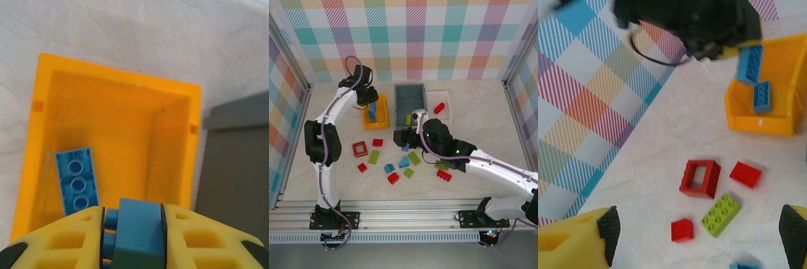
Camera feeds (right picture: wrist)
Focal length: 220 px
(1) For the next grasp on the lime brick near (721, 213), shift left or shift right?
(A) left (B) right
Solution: (B) right
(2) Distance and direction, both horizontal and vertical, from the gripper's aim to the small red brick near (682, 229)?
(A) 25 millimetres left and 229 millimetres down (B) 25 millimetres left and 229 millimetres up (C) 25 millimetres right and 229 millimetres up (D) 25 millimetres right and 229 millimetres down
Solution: (A) 25 millimetres left and 229 millimetres down
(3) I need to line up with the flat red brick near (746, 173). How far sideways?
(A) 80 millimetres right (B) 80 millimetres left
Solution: (A) 80 millimetres right
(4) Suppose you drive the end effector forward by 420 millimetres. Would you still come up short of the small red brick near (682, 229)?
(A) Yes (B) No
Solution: (B) No
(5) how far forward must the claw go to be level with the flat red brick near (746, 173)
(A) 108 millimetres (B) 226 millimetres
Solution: (B) 226 millimetres
